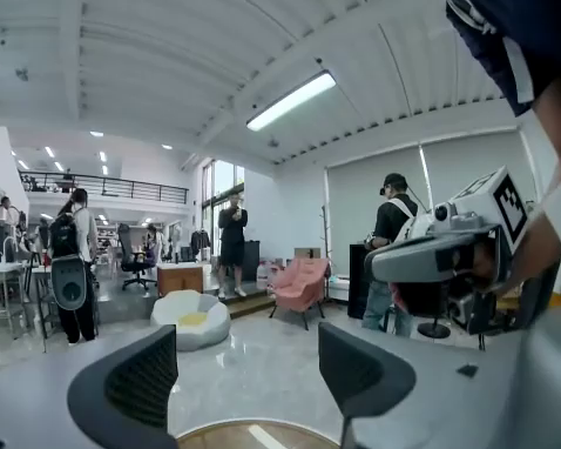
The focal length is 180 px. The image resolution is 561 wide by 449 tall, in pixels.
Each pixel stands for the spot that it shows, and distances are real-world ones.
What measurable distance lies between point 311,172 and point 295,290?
2496 millimetres

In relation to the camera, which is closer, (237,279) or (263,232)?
(237,279)

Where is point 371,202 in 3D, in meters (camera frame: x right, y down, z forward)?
(1.669, -0.409, 3.152)

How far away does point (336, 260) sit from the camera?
136.55 inches

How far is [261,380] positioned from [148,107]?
11.391ft

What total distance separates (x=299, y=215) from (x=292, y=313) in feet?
6.743

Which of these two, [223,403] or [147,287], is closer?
[223,403]

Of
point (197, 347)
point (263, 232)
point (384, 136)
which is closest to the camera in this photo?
point (197, 347)

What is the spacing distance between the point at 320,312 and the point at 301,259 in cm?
93.2

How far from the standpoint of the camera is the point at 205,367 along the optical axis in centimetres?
118.6

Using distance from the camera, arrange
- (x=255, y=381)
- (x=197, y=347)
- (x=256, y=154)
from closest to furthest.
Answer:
(x=255, y=381) → (x=197, y=347) → (x=256, y=154)

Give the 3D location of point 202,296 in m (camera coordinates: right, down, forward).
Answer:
(-1.071, 1.007, 2.182)

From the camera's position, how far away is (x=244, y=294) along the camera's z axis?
290.5 cm

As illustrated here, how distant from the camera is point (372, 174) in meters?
3.144

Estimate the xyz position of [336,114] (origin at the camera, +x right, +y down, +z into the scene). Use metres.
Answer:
(0.903, -1.715, 2.566)

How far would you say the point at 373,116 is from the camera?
2569 millimetres

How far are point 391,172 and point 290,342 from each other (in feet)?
10.273

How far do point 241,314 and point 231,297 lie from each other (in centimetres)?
38.6

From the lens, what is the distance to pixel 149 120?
2.108 metres

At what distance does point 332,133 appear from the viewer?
309.3cm

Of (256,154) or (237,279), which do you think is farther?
(256,154)

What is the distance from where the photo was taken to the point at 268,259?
4346 mm

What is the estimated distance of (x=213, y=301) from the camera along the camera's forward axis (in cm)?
214.8
